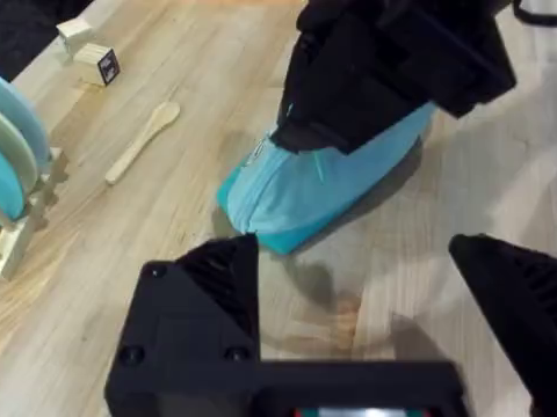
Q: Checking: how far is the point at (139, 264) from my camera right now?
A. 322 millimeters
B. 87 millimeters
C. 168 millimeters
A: A. 322 millimeters
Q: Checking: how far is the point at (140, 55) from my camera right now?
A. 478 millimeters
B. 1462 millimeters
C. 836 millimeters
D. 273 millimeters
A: A. 478 millimeters
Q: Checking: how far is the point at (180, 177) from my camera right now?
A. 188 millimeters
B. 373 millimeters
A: B. 373 millimeters
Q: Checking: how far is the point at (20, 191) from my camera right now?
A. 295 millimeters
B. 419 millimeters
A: A. 295 millimeters
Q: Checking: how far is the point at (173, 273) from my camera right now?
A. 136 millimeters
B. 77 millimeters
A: A. 136 millimeters
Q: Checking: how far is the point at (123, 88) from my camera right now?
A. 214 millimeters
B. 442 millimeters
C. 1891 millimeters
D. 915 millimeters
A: B. 442 millimeters
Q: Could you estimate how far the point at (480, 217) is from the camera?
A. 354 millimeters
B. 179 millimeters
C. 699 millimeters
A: A. 354 millimeters
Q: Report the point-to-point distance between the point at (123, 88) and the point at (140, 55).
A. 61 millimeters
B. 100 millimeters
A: A. 61 millimeters
